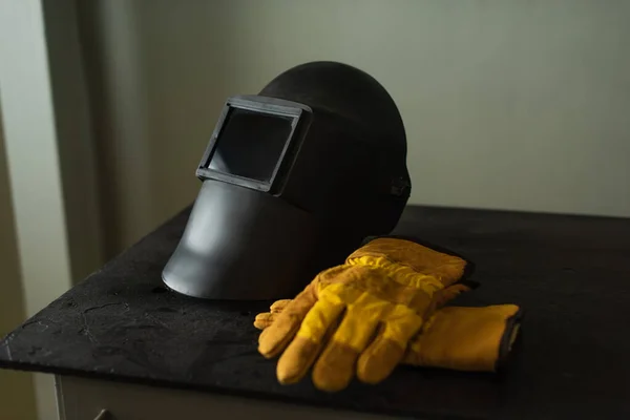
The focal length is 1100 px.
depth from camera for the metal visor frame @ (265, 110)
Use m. 1.339
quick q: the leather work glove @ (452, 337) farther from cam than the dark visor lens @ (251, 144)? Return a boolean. False
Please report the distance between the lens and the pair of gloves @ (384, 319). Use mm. 1164
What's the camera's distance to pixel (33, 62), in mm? 1701
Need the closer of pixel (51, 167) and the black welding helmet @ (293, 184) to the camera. black welding helmet @ (293, 184)
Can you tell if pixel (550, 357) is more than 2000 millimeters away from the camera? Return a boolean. False
